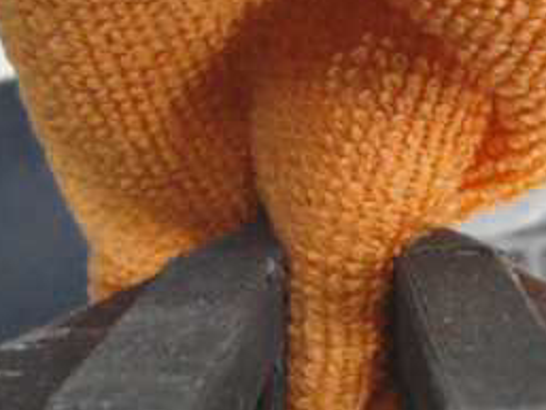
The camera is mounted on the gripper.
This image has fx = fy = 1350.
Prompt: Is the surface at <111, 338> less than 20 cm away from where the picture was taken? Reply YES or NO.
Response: YES

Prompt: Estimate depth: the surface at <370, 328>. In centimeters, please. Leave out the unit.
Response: 13.6

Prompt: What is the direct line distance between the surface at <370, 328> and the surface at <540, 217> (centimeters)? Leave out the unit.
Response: 33.9

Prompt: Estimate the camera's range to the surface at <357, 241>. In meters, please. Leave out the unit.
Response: 0.130

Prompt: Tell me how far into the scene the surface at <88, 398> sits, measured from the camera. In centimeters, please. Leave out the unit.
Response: 9.9

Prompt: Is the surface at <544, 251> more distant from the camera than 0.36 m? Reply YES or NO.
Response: YES

